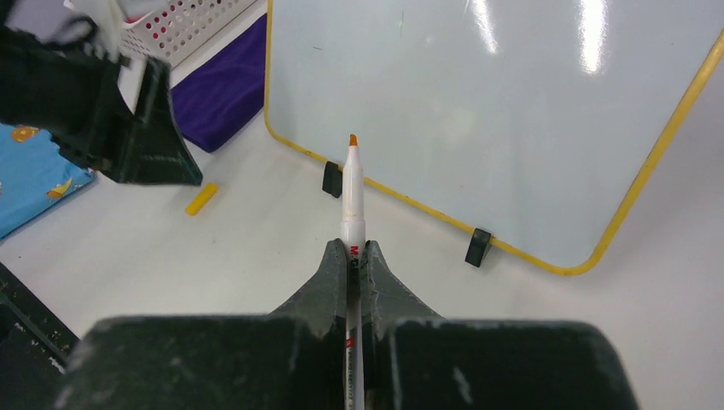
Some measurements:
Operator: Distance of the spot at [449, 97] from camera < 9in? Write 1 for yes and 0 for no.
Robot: 0
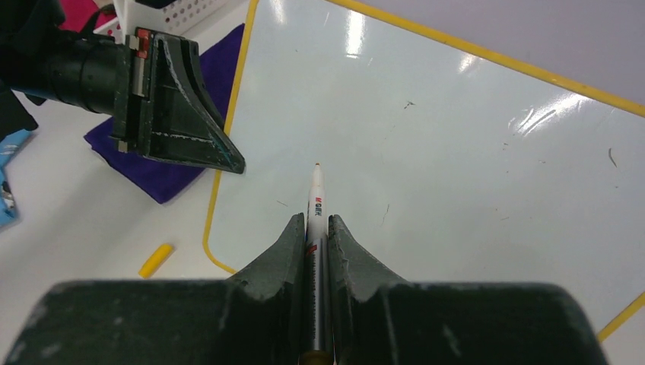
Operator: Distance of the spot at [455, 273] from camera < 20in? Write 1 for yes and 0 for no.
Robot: 1
